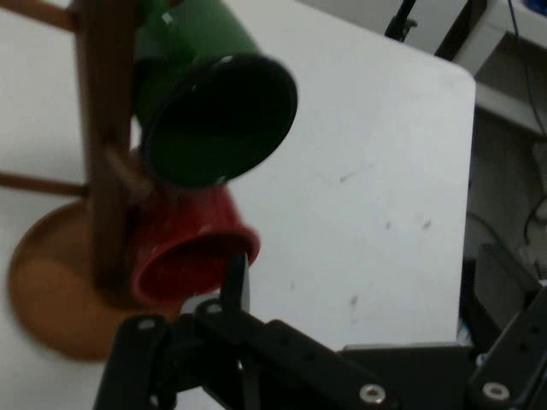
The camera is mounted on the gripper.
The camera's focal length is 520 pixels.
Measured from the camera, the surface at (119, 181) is 32.2 centimeters away.
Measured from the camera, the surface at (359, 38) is 72.5 centimeters away.
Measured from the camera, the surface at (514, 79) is 143.0 centimeters away.
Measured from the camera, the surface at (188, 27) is 25.2 centimeters away.
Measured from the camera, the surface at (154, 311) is 42.8 centimeters away.
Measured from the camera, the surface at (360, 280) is 51.5 centimeters away.
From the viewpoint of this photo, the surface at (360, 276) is 51.8 centimeters away.
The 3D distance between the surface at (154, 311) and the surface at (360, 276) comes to 20.7 centimeters.
